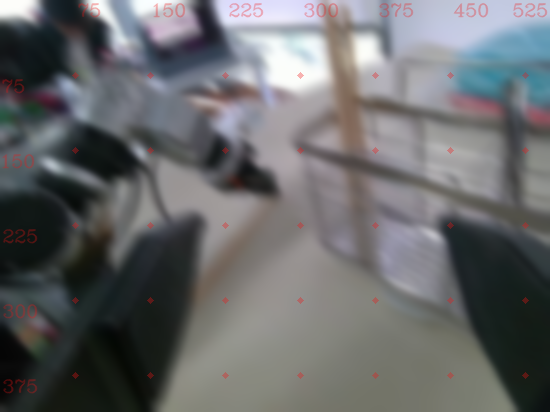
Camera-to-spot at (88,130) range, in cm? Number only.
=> 29.6
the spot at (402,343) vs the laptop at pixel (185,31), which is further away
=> laptop at pixel (185,31)
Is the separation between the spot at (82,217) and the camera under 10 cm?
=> nope
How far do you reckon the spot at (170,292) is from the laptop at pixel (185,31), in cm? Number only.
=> 149.2
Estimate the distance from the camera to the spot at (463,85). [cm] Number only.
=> 50.5
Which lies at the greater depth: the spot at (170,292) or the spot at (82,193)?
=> spot at (82,193)
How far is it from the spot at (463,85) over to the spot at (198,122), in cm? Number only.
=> 41.0
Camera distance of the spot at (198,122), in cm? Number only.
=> 34.8
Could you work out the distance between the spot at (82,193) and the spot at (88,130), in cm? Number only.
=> 5.6
